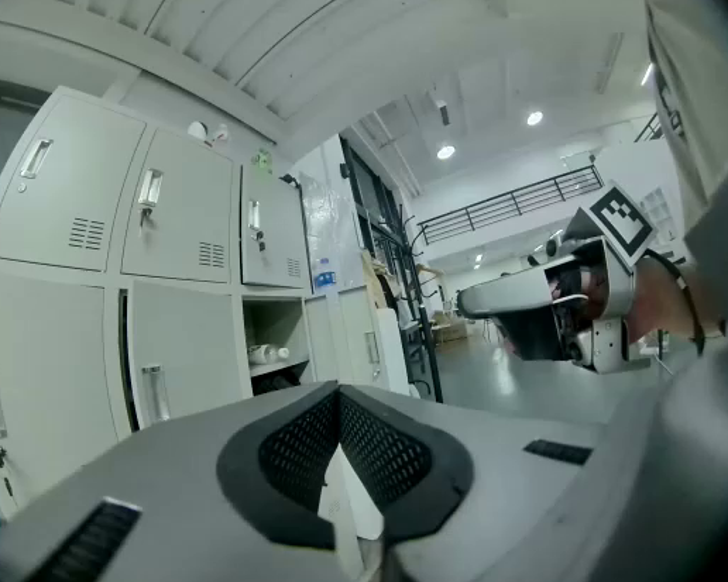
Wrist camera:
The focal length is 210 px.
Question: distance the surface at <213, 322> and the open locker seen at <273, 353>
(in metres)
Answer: I'd say 0.26 m.

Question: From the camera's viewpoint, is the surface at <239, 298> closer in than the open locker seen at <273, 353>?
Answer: Yes

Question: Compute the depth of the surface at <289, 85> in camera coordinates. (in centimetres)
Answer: It's about 106 cm away.

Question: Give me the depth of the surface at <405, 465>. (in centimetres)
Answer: Roughly 6 cm.

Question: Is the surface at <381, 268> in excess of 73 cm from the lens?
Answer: Yes

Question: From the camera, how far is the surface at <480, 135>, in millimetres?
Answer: Approximately 4041 mm.

